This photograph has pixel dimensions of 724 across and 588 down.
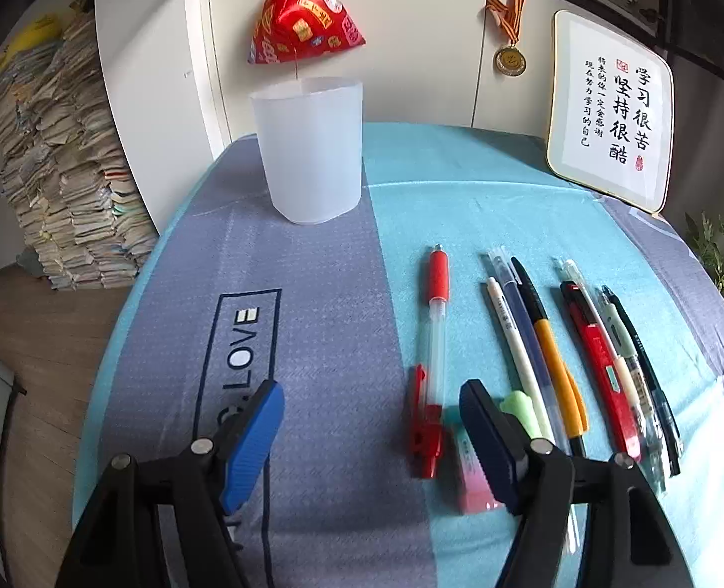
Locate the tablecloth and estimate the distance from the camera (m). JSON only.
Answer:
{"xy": [325, 330], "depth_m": 0.155}

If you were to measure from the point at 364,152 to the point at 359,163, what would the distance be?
106 mm

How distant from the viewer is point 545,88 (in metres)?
0.46

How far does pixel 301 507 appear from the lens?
97 millimetres

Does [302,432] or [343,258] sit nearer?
[302,432]

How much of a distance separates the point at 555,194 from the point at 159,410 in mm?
360

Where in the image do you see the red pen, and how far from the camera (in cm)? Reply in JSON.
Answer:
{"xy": [434, 350], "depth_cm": 14.3}

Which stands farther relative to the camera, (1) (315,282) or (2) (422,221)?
(2) (422,221)

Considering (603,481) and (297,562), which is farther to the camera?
(297,562)

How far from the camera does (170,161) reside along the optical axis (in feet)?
1.73

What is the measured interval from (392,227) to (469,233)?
5.5 centimetres

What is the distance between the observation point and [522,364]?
0.13 m

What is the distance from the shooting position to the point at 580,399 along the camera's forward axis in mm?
115

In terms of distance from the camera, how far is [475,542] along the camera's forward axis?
0.274 ft

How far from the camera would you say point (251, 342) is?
0.15 meters

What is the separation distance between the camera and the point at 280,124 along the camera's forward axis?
161 millimetres

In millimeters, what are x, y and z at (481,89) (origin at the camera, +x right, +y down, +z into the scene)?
(236, -421, 488)

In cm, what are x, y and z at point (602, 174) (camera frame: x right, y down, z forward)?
(28.2, -14.6, 25.9)

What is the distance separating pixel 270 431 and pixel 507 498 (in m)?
0.08
